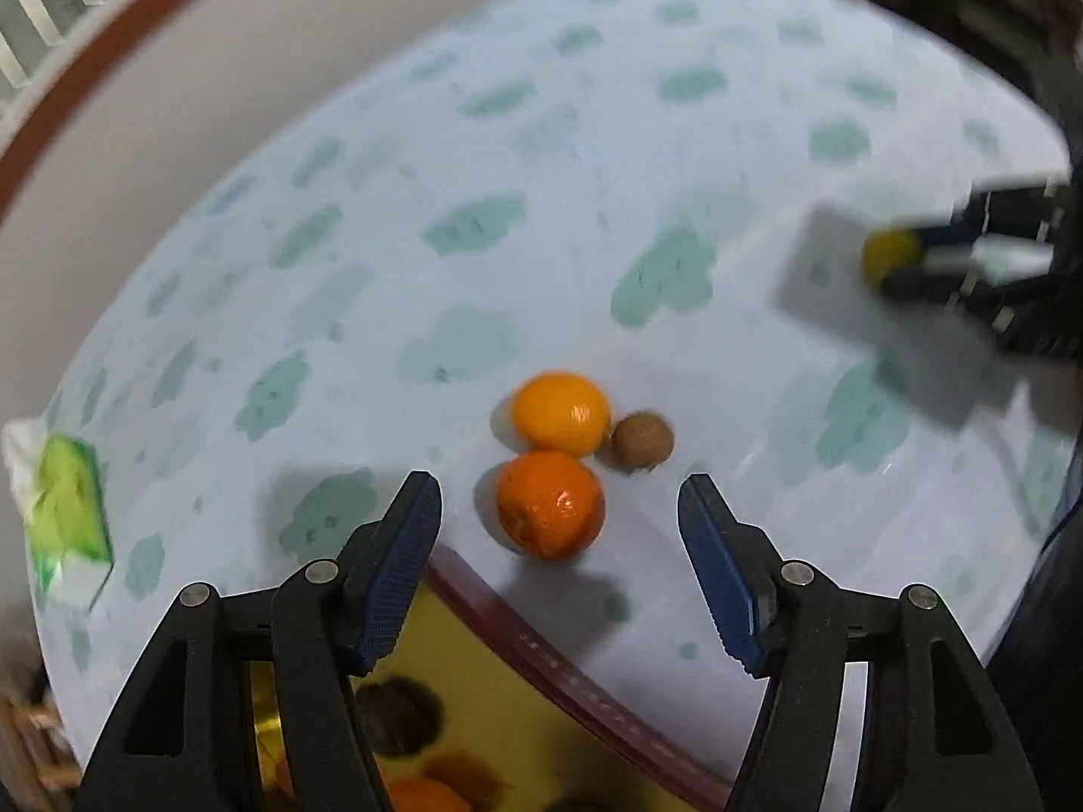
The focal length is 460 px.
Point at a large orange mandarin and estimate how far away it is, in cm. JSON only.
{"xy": [548, 500], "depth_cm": 15.3}
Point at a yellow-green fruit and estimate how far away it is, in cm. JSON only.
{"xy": [887, 249], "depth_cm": 18.1}
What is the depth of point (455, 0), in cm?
56.7
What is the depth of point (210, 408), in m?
0.247
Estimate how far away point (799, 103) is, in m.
0.280
